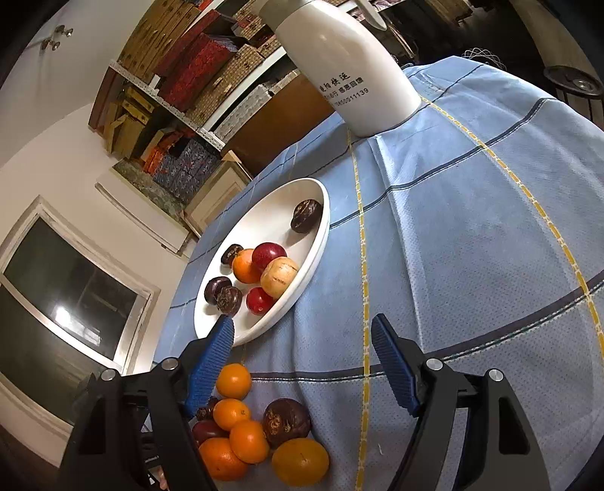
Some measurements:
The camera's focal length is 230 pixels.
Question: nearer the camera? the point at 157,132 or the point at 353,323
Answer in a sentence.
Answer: The closer one is the point at 353,323.

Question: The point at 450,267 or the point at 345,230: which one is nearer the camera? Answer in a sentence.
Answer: Pretty sure it's the point at 450,267.

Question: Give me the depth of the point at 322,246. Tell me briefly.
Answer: 8.4 inches or so.

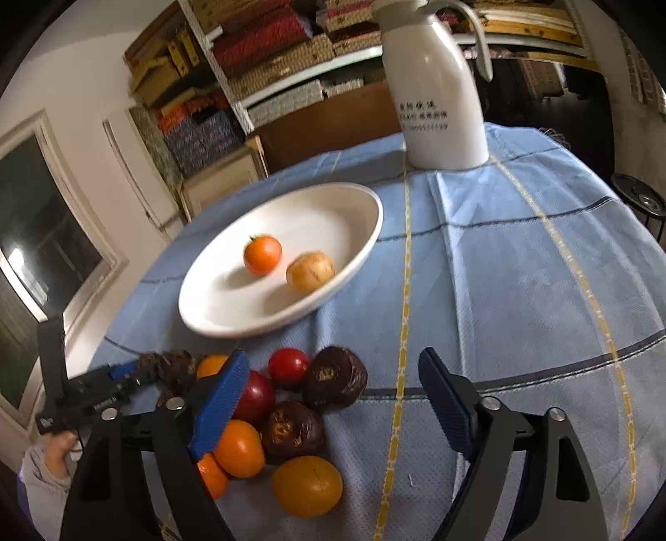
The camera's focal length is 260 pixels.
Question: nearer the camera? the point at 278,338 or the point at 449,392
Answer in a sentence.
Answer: The closer one is the point at 449,392.

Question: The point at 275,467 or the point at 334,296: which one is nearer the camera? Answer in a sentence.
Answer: Pretty sure it's the point at 275,467.

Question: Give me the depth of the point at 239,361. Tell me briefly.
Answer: 4.1 inches or so.

